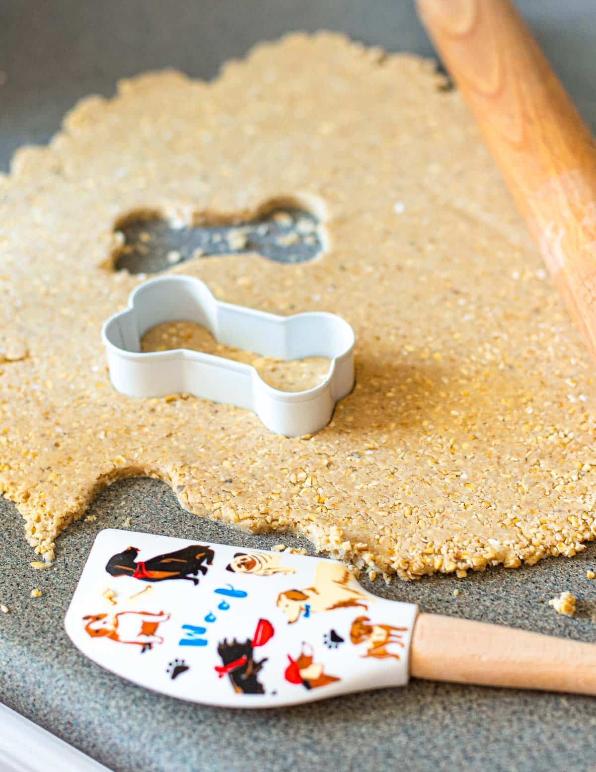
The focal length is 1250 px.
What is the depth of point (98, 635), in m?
0.343
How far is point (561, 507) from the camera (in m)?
0.375
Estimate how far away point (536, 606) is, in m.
0.356
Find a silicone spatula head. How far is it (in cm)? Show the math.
Position in the image: (235, 621)
Opposite edges: (74, 600), (408, 649)
Apparent size = sqrt((408 - 74)^2 + (649 - 600)^2) = 338 px
Real size: about 9.2 cm
Distance = focal length * real size / apparent size = 1250 * 9.2 / 338 = 34.0 cm
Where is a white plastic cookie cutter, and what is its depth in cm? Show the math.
Position in the image: (227, 370)
Opposite edges: (104, 327), (352, 380)
Apparent size = sqrt((352 - 104)^2 + (380 - 327)^2) = 254 px
Real size: about 8.3 cm
Distance = focal length * real size / apparent size = 1250 * 8.3 / 254 = 40.8 cm
